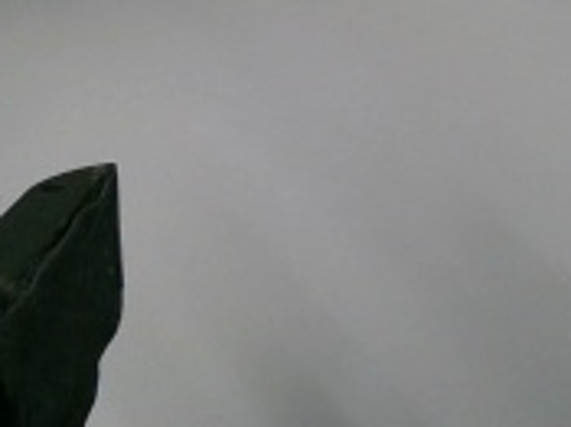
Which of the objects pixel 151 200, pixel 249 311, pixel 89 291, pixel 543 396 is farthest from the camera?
pixel 151 200

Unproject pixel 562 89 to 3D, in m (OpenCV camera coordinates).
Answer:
(0.085, -0.038, 0.215)

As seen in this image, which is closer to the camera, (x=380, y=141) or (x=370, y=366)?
(x=370, y=366)

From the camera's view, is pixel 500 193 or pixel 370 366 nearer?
pixel 370 366

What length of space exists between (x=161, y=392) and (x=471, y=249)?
3.37 inches

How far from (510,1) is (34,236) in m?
0.21

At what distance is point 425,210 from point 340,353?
4.8cm

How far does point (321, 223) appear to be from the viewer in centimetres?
19.5

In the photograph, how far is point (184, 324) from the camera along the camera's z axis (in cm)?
18.2

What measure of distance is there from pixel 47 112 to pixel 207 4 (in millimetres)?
72

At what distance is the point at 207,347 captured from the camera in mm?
177

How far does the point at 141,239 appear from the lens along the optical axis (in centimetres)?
19.9

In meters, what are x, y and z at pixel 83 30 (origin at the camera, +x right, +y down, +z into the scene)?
(-0.075, -0.068, 0.259)

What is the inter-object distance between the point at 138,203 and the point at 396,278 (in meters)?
0.08

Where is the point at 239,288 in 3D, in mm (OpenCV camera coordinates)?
(-12, 19, 186)

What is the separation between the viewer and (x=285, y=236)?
7.65 inches

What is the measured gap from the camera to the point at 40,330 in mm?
72

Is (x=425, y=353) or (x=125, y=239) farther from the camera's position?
(x=125, y=239)

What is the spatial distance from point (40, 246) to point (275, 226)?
124mm

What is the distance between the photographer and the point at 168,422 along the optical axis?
167 millimetres

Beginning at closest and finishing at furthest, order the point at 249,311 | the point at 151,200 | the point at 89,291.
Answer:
the point at 89,291
the point at 249,311
the point at 151,200

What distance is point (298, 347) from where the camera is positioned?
0.573 feet

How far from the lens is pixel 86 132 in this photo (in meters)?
0.23
